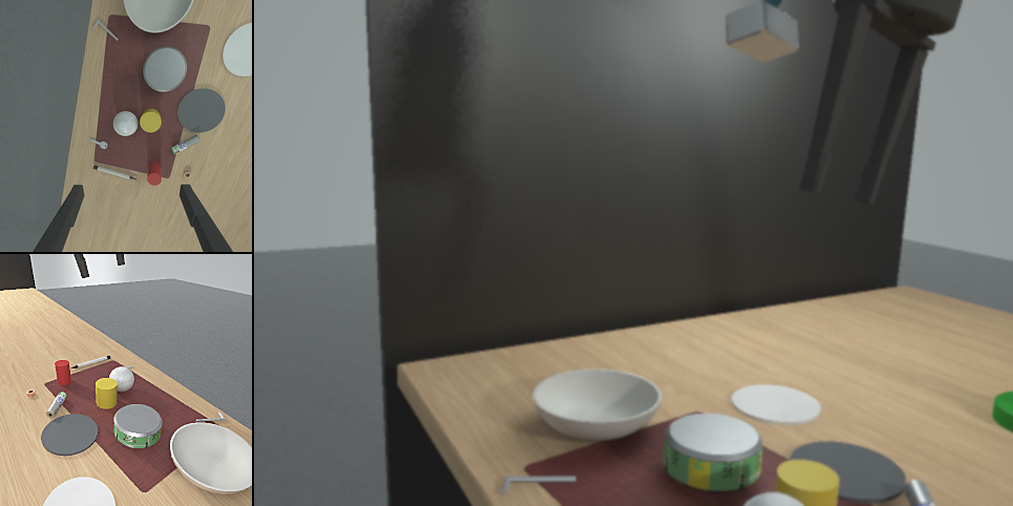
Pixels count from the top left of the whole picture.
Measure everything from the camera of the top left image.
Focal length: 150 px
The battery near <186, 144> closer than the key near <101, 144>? Yes.
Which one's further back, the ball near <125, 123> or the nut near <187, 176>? The nut.
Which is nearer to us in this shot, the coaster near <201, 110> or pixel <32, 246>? The coaster near <201, 110>.
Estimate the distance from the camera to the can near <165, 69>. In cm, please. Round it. 29 cm.
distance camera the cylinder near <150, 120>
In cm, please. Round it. 31 cm.
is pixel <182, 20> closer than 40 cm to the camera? Yes.
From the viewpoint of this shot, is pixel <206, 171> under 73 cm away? Yes.
